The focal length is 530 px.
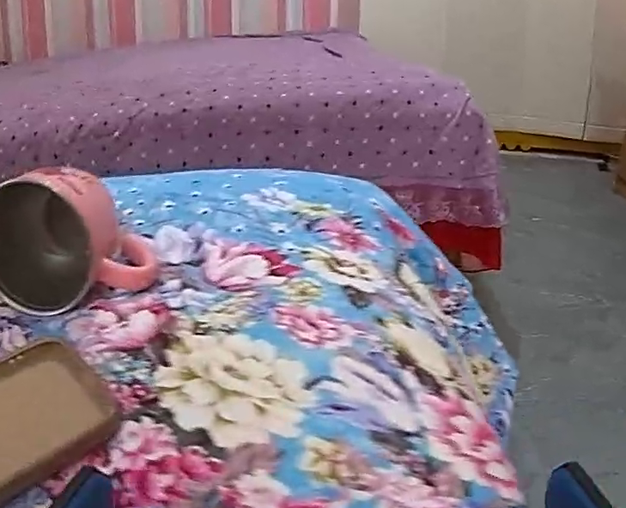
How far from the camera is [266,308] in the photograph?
25.8 centimetres

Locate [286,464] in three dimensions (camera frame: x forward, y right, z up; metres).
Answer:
(0.176, -0.010, -0.074)

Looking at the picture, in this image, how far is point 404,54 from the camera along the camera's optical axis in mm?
2225

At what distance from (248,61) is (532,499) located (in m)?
1.128

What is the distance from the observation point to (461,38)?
2.213 m

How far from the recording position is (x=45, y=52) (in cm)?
257.0

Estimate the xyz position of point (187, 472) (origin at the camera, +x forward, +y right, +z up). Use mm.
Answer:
(174, -45, -77)

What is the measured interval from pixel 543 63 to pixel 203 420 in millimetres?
2585

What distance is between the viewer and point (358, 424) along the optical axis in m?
0.190

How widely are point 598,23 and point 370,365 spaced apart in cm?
270.2

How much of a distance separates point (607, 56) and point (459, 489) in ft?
9.108

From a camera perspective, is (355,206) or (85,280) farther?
(355,206)

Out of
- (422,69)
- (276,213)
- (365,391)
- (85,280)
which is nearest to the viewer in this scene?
(365,391)

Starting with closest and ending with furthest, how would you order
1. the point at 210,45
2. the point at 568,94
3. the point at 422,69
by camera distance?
the point at 422,69 → the point at 210,45 → the point at 568,94

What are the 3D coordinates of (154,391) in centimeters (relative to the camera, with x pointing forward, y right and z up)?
(20.8, -6.7, -5.6)

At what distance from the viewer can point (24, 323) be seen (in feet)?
0.834

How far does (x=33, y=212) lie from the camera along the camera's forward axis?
27.3 cm

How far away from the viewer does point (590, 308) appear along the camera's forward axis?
3.939 ft

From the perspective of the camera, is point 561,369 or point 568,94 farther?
point 568,94

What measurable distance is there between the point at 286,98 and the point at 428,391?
2.636ft

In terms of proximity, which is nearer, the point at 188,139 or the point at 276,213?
the point at 276,213

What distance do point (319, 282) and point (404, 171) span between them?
0.738 metres

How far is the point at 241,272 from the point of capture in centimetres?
29.1
